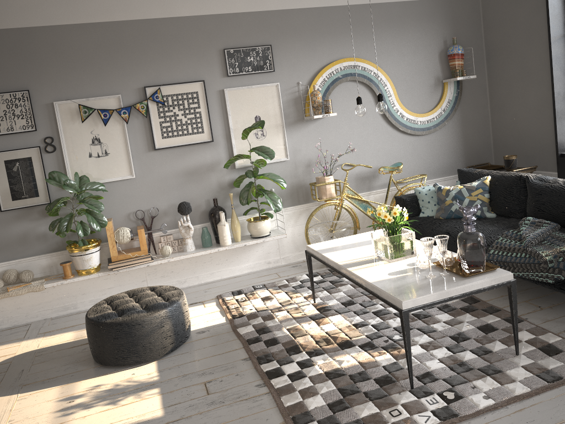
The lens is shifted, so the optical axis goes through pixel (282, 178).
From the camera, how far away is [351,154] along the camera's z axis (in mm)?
5350

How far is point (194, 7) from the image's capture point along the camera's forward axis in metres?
4.73

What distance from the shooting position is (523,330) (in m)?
3.07

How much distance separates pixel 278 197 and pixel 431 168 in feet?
6.53

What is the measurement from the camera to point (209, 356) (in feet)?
10.9

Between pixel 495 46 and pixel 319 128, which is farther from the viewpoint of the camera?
pixel 495 46

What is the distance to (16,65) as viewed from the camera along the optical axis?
431cm

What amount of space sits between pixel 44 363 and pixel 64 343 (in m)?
0.33

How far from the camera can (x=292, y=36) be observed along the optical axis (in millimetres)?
5044

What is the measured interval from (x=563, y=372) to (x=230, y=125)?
11.3ft

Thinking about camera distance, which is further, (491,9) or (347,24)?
(491,9)

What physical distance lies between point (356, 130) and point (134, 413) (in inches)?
141

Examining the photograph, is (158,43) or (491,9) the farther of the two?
(491,9)

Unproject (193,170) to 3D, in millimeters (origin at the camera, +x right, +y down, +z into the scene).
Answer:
(-884, -77, 4841)

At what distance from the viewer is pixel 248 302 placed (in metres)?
4.18

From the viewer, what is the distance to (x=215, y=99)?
486 cm

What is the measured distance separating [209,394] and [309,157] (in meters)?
2.87

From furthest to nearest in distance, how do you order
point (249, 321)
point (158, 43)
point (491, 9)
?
point (491, 9) > point (158, 43) > point (249, 321)

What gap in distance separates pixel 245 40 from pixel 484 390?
3720 mm

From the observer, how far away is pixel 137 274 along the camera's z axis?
4.75 m

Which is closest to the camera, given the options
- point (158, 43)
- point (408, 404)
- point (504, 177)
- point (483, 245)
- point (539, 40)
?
point (408, 404)

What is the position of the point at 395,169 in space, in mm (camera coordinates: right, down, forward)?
(1207, -101, 5220)

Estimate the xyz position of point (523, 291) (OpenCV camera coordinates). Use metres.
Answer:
(1.82, 0.85, 3.69)
